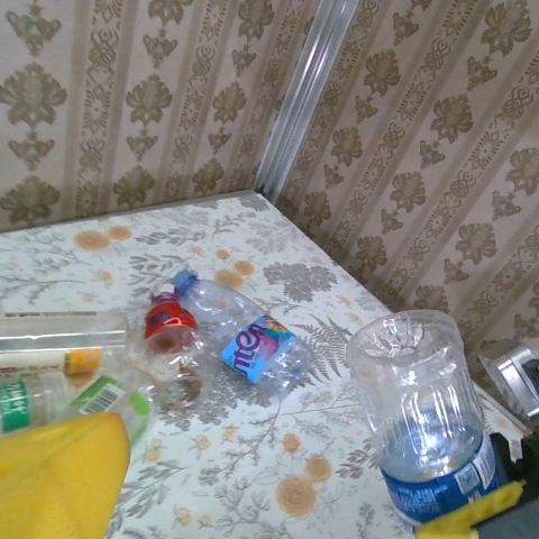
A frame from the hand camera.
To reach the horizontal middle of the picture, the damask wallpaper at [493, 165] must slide left.
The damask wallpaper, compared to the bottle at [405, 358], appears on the right side in the image.
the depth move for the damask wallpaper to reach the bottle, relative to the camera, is closer
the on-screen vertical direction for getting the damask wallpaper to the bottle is down
